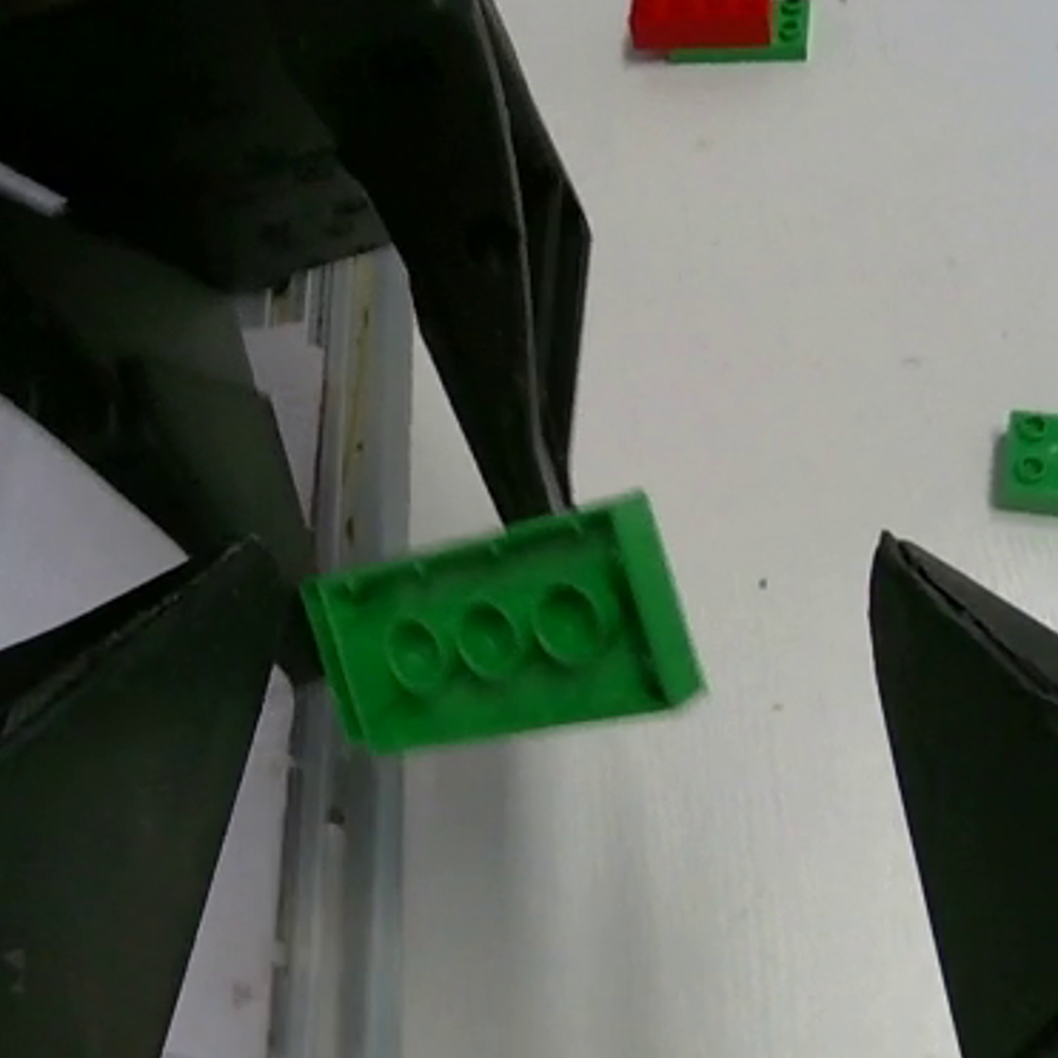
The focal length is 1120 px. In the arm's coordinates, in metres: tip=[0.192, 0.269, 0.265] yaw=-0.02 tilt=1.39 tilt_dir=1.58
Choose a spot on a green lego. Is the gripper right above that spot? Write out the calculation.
Green lego: pixel (534, 625)
Spot straight below the gripper: (597, 617)
Offset right in the picture ≈ -0.010 m
Offset up in the picture ≈ 0.001 m
Picture right, in the arm's axes = (cos(yaw), sin(yaw)) = (cos(-0.02), sin(-0.02)) = (1.000, -0.020)
Picture up, in the arm's axes = (-sin(yaw), cos(yaw)) = (0.020, 1.000)
Move = offset right * picture right + offset up * picture up = -0.010 * (1.000, -0.020) + 0.001 * (0.020, 1.000) = (-0.010, 0.001) m
Target = tip + move = (0.192, 0.269) + (-0.010, 0.001) = (0.182, 0.270) m
Distance to move = sqrt((-0.010)^2 + 0.001^2) = 0.010 m
Lined up (within 0.02 m)? 0.010 < 0.02, so yes
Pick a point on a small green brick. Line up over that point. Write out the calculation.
Small green brick: pixel (785, 47)
Spot straight below the gripper: (597, 617)
Offset right in the picture ≈ 0.046 m
Offset up in the picture ≈ 0.346 m
Picture right, in the arm's axes = (cos(yaw), sin(yaw)) = (cos(-0.02), sin(-0.02)) = (1.000, -0.020)
Picture up, in the arm's axes = (-sin(yaw), cos(yaw)) = (0.020, 1.000)
Move = offset right * picture right + offset up * picture up = 0.046 * (1.000, -0.020) + 0.346 * (0.020, 1.000) = (0.053, 0.345) m
Target = tip + move = (0.192, 0.269) + (0.053, 0.345) = (0.245, 0.614) m
Distance to move = sqrt(0.053^2 + 0.345^2) = 0.349 m
Lined up before the move (within 0.02 m)? 0.349 >= 0.02, so no
